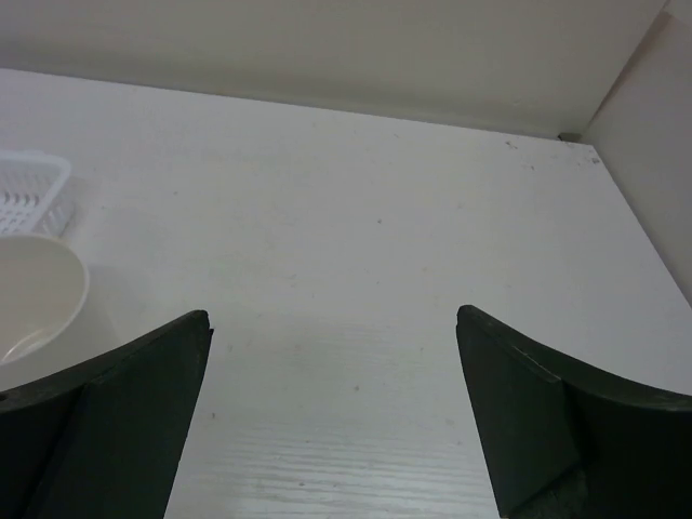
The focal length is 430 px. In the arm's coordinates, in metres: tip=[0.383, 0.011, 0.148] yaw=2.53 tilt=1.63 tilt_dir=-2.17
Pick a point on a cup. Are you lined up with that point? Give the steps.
Cup: at (32, 298)
Where the gripper would land, going straight down: (312, 446)
Error right in the picture ≈ -0.163 m
Error up in the picture ≈ 0.062 m
Picture right, in the arm's axes = (cos(yaw), sin(yaw)) = (cos(2.53), sin(2.53)) = (-0.819, 0.574)
Picture up, in the arm's axes = (-sin(yaw), cos(yaw)) = (-0.574, -0.819)
Move = error right * picture right + error up * picture up = -0.163 * (-0.819, 0.574) + 0.062 * (-0.574, -0.819) = (0.098, -0.144) m
Target = tip + move = (0.383, 0.011) + (0.098, -0.144) = (0.481, -0.133) m
Length of the move = sqrt(0.098^2 + (-0.144)^2) = 0.174 m
Lined up (within 0.02 m)? 0.174 >= 0.02, so no
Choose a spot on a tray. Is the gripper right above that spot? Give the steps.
Tray: at (32, 189)
Where the gripper would land, going straight down: (312, 446)
Error right in the picture ≈ -0.218 m
Error up in the picture ≈ 0.168 m
Picture right, in the arm's axes = (cos(yaw), sin(yaw)) = (cos(2.53), sin(2.53)) = (-0.819, 0.574)
Picture up, in the arm's axes = (-sin(yaw), cos(yaw)) = (-0.574, -0.819)
Move = error right * picture right + error up * picture up = -0.218 * (-0.819, 0.574) + 0.168 * (-0.574, -0.819) = (0.082, -0.263) m
Target = tip + move = (0.383, 0.011) + (0.082, -0.263) = (0.465, -0.252) m
Length of the move = sqrt(0.082^2 + (-0.263)^2) = 0.275 m
Lined up (within 0.02 m)? 0.275 >= 0.02, so no
